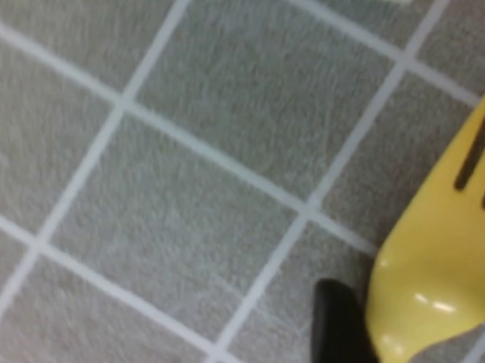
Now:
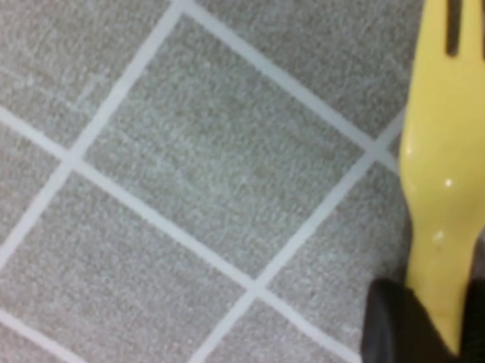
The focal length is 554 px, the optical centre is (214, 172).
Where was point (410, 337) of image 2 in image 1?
on the gripper
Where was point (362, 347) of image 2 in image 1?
on the gripper
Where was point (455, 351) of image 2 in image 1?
on the gripper
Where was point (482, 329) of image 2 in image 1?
on the gripper
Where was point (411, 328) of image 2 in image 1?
on the gripper
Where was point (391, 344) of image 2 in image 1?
on the gripper
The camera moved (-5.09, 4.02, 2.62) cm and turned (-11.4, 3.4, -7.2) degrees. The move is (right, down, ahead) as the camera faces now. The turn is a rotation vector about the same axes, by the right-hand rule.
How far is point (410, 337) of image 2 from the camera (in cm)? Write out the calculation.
Match in image 1: it moves with the camera, so can't triangulate
Estimated depth ≈ 9.1 cm
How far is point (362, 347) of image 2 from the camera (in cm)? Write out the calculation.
Match in image 1: it moves with the camera, so can't triangulate
Estimated depth ≈ 11.9 cm
